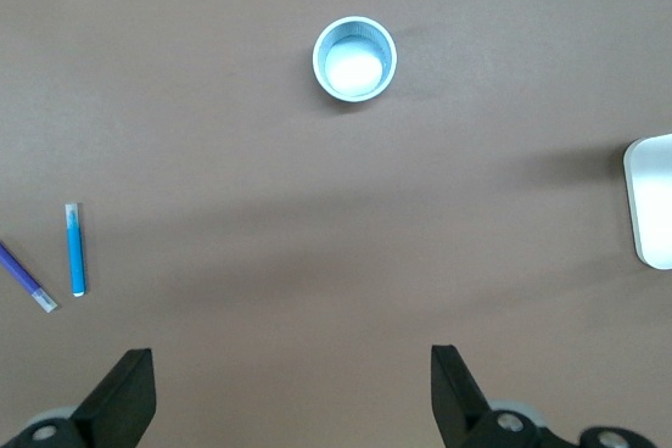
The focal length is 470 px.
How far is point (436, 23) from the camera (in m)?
0.585
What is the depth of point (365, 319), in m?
0.643
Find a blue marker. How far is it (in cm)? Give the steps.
Location: (73, 224)
Endpoints: (71, 203), (79, 296)
Size in pixels = √((79 − 71)² + (296 − 203)²) = 93 px
True size ≈ 13.3 cm
Depth = focal length × true size ÷ size in pixels = 470 × 13.3 ÷ 93 = 67.2 cm
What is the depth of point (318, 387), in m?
0.661
